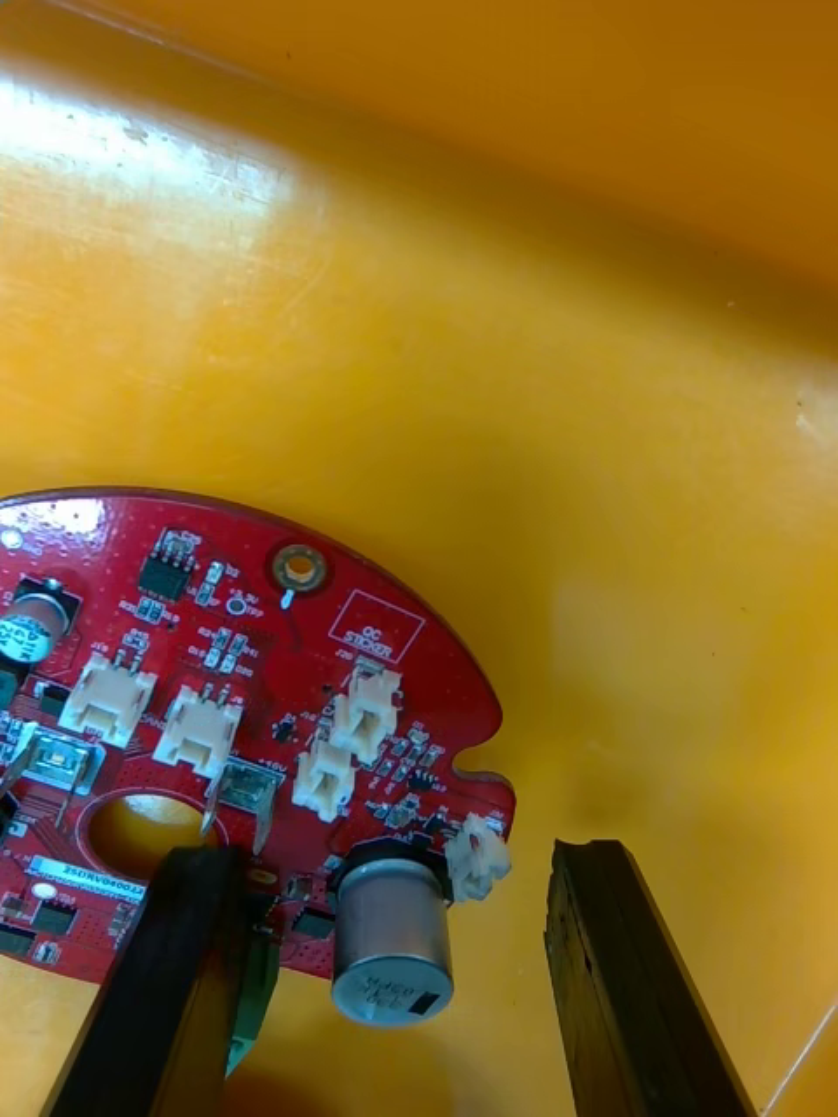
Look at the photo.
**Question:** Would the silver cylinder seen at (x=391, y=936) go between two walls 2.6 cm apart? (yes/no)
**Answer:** Yes.

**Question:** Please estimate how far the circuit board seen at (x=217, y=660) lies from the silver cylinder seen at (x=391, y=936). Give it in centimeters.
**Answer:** 4.1

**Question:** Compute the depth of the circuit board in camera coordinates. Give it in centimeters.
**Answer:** 8.6

